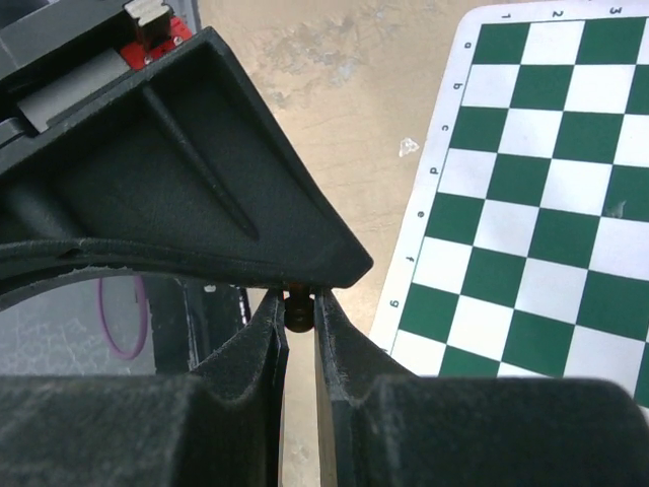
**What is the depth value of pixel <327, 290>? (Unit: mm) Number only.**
135

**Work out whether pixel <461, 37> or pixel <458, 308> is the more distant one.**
pixel <461, 37>

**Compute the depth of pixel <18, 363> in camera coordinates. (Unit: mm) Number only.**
513

